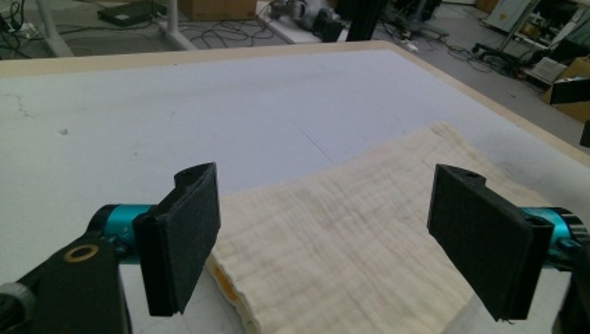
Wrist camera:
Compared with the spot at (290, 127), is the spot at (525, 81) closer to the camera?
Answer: no
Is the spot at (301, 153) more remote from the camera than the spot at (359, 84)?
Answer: no
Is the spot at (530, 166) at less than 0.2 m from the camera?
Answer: no
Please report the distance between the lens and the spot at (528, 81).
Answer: roughly 2.795 m
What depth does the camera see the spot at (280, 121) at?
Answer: roughly 0.307 m
